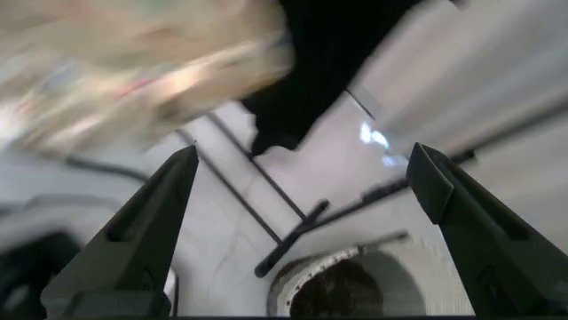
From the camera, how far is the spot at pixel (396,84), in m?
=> 1.342 m.
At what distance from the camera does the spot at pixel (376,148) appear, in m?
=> 1.427 m.
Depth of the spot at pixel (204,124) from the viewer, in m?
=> 1.156 m.
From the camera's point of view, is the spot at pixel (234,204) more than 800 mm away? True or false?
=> True.
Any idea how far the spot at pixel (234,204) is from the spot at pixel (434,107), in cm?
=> 89.3 cm.
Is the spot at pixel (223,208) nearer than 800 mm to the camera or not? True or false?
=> False.
